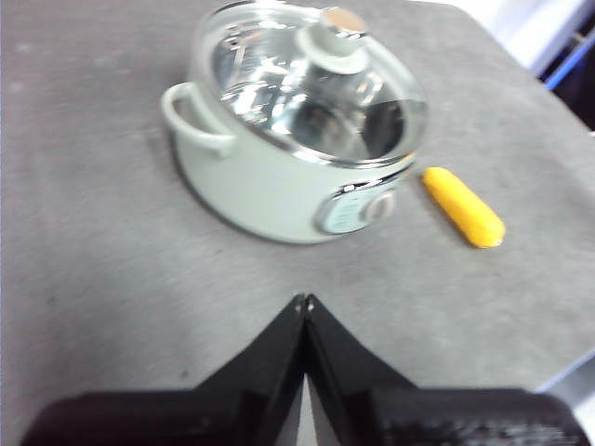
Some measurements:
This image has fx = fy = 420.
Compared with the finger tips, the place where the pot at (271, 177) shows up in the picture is higher.
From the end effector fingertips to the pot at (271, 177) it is 239 mm.
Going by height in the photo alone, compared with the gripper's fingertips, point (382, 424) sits lower.
